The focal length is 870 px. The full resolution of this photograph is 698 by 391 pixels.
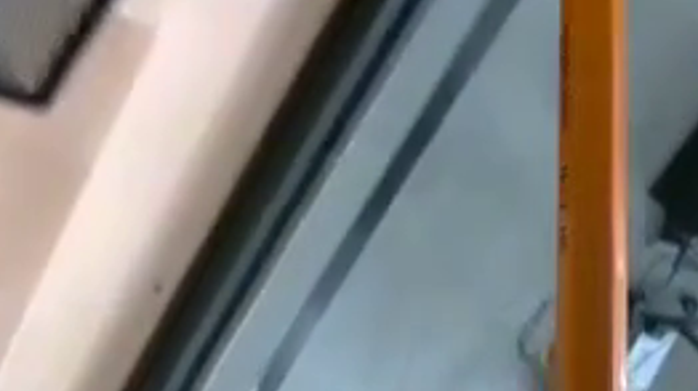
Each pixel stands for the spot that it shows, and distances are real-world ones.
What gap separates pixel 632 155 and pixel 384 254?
82.9 cm

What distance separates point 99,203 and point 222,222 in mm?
47

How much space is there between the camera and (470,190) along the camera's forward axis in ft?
6.74

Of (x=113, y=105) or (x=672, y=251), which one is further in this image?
(x=672, y=251)

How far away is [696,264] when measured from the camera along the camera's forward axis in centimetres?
287.2

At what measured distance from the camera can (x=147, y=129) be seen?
28.8 centimetres

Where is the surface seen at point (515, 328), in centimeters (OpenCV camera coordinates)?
(51.4, 40.8, 261.9)

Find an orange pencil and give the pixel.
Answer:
[590,142]

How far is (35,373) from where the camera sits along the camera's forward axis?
1.060 feet

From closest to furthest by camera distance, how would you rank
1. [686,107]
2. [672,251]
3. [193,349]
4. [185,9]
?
1. [185,9]
2. [193,349]
3. [686,107]
4. [672,251]

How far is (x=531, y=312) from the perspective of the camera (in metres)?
2.61

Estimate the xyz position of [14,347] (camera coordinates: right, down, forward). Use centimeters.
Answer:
(-10.9, 5.2, 31.0)

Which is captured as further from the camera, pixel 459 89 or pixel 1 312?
pixel 459 89

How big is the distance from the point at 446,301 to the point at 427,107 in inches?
27.23

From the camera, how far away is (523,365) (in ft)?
9.25

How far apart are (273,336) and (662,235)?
143.7cm

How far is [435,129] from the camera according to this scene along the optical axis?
1843mm

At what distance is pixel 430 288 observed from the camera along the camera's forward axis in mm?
2220
